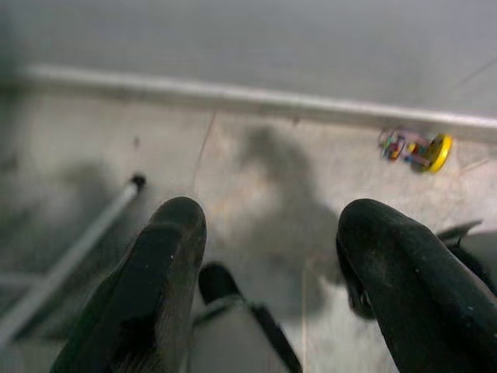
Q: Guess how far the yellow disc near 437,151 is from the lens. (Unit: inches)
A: 26.0 inches
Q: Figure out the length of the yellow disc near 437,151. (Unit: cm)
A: 8.2 centimetres
